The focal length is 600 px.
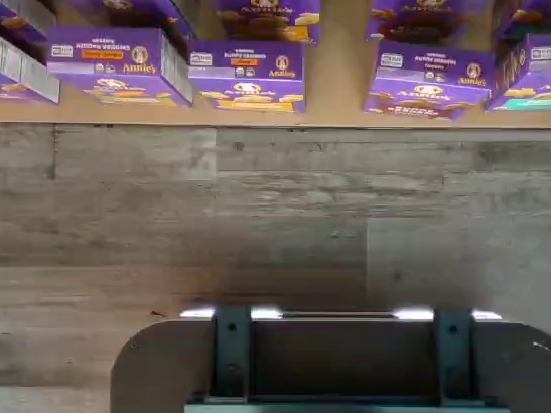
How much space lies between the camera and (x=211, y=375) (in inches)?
24.43

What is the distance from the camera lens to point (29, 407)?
3.300 feet

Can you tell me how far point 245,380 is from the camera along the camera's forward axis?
61.8 centimetres

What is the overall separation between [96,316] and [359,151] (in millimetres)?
506

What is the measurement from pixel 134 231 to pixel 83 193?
103 millimetres

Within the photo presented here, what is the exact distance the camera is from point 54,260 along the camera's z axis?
1009 mm

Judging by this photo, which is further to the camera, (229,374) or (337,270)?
(337,270)

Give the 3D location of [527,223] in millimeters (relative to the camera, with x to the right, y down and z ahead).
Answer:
(403, 27, 962)

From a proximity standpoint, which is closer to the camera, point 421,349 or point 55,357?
point 421,349

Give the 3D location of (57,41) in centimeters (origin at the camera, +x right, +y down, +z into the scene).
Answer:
(-25.7, -19.4, 74.3)

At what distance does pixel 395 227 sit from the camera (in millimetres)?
976

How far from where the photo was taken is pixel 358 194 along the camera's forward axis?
3.222 feet

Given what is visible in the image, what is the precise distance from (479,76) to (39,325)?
0.77 meters

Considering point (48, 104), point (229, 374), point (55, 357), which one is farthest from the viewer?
point (55, 357)

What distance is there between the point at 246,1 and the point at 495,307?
60.1cm

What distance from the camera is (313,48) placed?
3.014ft

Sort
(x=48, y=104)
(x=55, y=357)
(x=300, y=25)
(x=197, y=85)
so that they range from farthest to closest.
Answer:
(x=55, y=357) > (x=48, y=104) > (x=300, y=25) > (x=197, y=85)

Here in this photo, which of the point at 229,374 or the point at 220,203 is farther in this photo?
the point at 220,203

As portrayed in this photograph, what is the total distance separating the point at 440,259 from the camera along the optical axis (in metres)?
0.97

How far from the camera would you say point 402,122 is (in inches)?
36.13

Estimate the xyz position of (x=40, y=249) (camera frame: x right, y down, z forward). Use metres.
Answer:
(-0.382, 0.070, 1.012)

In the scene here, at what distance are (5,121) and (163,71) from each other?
352 millimetres

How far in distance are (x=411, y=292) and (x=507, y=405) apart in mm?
356
